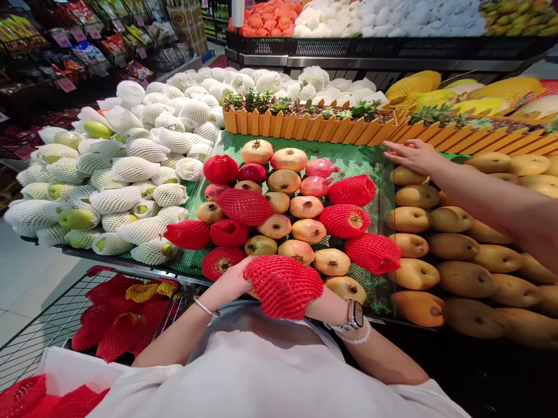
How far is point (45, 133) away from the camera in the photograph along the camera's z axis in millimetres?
496

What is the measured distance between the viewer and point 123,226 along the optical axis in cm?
40.8

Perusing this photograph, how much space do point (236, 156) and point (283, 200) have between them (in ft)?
0.93

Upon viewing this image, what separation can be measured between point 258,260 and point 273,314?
103mm

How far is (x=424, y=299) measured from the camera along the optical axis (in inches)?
16.70

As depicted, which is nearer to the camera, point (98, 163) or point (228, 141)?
point (98, 163)

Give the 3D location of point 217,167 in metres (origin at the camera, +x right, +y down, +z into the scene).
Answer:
(-0.159, -0.143, 0.454)

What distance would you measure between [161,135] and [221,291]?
57.2cm

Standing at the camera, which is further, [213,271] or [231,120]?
[231,120]

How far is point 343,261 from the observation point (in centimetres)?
43.3

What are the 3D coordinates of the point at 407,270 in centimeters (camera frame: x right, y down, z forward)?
(27.2, 17.9, 45.6)

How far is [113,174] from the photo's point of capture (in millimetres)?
419

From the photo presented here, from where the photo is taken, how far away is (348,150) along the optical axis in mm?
651

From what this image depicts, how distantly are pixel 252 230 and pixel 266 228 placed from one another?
64mm

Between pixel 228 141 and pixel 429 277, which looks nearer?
pixel 429 277

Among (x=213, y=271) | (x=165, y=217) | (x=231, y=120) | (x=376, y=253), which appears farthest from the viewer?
(x=231, y=120)

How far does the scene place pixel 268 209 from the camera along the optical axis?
1.422 feet

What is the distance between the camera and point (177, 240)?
360 millimetres

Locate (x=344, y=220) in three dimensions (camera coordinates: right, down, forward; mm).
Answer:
(141, 33, 444)

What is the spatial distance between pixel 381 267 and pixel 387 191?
0.32 m

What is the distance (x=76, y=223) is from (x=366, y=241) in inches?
27.61

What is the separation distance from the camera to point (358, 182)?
1.574 ft

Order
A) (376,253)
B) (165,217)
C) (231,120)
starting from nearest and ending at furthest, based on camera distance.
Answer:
(376,253) → (165,217) → (231,120)
